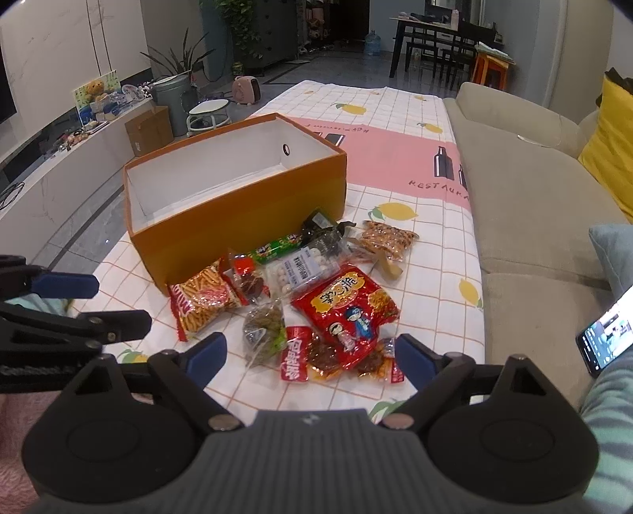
* **pixel <102, 78> distance from viewpoint:** 1.2 m
* **the open orange box located at <237, 206> distance from viewpoint:** 0.3 m
* **the desk located at <419, 253> distance from viewpoint:** 0.4 m
* **pixel <445, 37> distance from viewpoint:** 2.7 m
* **pixel <378, 41> distance from viewpoint:** 3.7 m
* **pixel <298, 100> distance from viewpoint:** 0.9 m
